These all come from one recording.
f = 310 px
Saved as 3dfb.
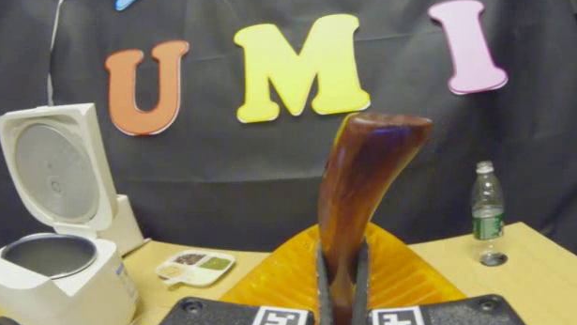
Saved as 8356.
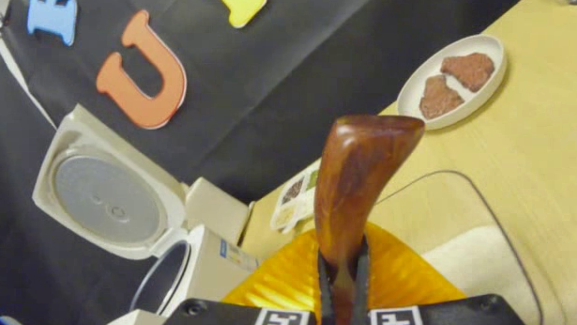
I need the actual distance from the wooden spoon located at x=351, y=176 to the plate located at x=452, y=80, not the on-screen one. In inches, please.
17.9 inches
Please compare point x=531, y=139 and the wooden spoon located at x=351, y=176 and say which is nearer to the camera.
the wooden spoon located at x=351, y=176
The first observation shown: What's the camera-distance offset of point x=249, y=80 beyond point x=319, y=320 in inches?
27.8 inches
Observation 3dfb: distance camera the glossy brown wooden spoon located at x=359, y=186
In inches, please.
3.9 inches
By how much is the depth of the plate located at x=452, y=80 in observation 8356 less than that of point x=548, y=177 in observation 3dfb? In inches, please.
7.4 inches
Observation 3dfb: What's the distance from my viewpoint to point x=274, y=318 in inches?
3.0 inches
